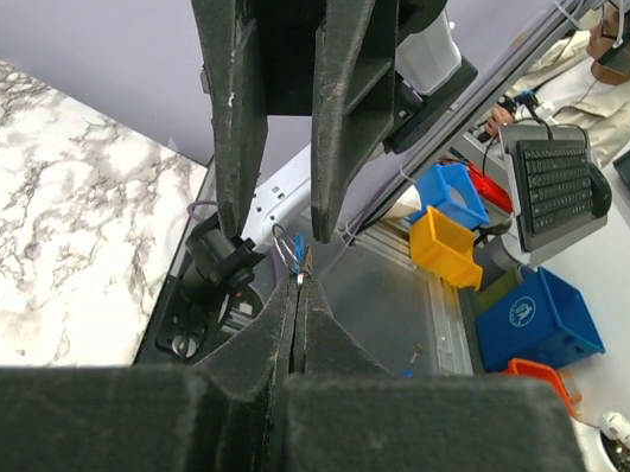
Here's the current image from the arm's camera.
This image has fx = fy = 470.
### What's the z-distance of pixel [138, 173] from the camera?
I'd estimate 720mm.

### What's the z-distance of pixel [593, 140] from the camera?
I'd estimate 1448mm.

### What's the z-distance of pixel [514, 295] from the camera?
I'd estimate 2366mm.

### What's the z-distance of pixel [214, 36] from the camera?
I'd estimate 133mm.

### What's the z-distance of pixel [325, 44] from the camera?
I'd estimate 130mm.

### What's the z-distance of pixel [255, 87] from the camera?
I'd estimate 159mm.

